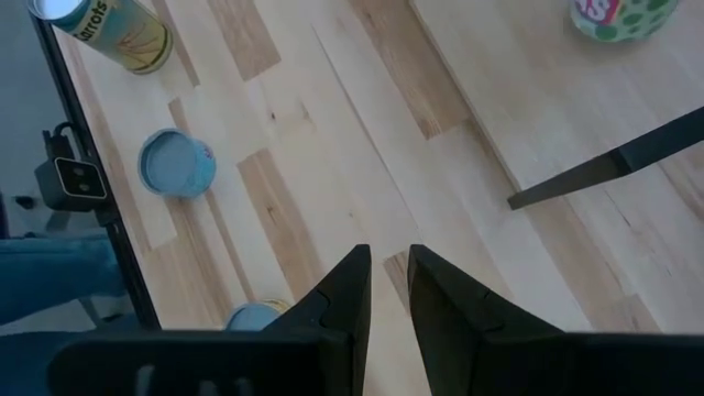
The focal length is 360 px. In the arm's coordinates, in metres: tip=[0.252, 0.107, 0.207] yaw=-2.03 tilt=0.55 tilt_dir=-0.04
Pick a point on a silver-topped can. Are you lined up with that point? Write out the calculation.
Silver-topped can: pixel (113, 25)
Going straight down, the gripper lands at: (429, 256)
Gap right in the image ~ -0.281 m
Gap up in the image ~ 0.211 m
Image right, in the arm's axes = (cos(yaw), sin(yaw)) = (cos(-2.03), sin(-2.03)) = (-0.443, -0.896)
Image up, in the arm's axes = (-sin(yaw), cos(yaw)) = (0.896, -0.443)
Move = gap right * image right + gap up * image up = -0.281 * (-0.443, -0.896) + 0.211 * (0.896, -0.443) = (0.314, 0.158) m
Target = tip + move = (0.252, 0.107) + (0.314, 0.158) = (0.566, 0.265) m
Distance to move = sqrt(0.314**2 + 0.158**2) = 0.352 m
Lined up (within 0.02 m)? 0.352 >= 0.02, so no
